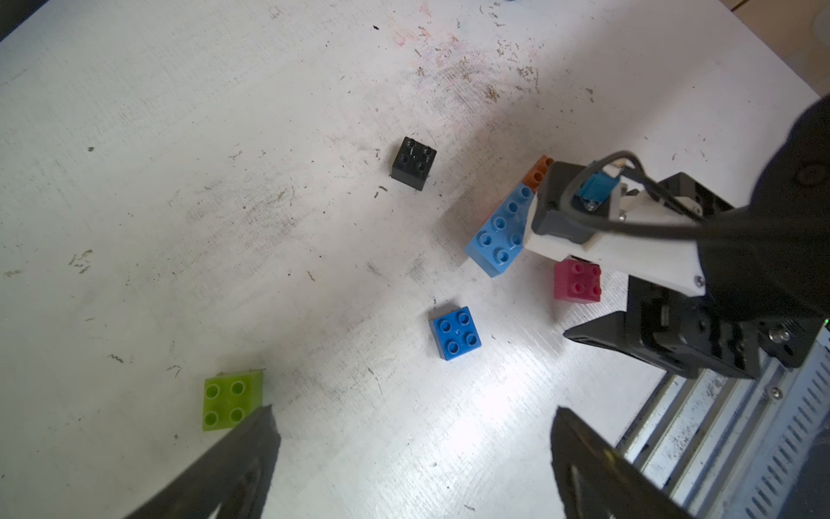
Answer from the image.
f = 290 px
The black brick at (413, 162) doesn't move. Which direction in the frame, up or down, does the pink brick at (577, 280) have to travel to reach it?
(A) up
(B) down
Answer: A
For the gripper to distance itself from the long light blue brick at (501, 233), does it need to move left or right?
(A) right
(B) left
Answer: B
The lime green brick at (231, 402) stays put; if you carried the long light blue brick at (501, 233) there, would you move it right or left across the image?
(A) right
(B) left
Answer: B
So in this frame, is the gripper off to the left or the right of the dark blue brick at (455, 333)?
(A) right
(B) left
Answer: B
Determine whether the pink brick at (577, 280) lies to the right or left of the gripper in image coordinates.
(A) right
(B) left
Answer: A
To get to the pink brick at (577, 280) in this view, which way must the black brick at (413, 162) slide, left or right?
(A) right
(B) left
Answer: A
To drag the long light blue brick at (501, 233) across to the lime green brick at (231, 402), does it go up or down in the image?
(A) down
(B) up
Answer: A
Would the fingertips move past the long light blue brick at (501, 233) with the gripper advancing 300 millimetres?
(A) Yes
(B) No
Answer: A
